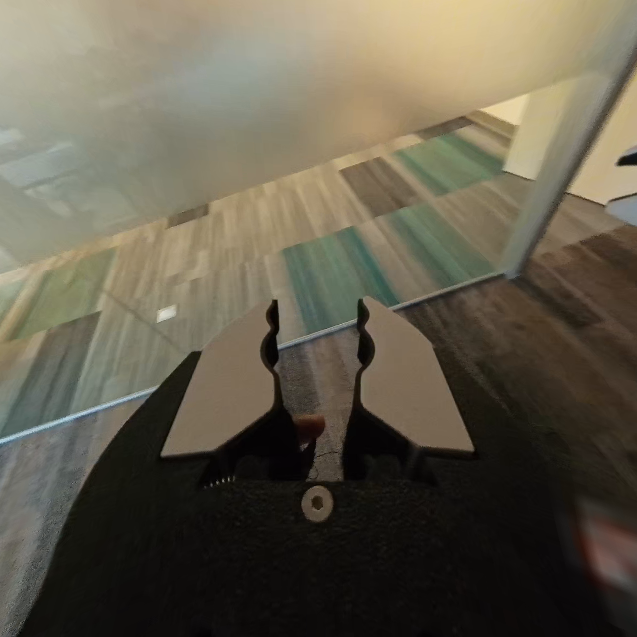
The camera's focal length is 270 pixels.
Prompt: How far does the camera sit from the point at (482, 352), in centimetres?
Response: approx. 135.4cm

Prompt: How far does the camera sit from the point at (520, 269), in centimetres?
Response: approx. 149.1cm

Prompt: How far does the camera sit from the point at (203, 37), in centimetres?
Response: approx. 58.7cm

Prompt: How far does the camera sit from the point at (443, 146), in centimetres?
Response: approx. 255.6cm

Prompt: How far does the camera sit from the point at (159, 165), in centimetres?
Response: approx. 74.2cm

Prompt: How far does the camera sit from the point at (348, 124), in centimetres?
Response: approx. 78.8cm

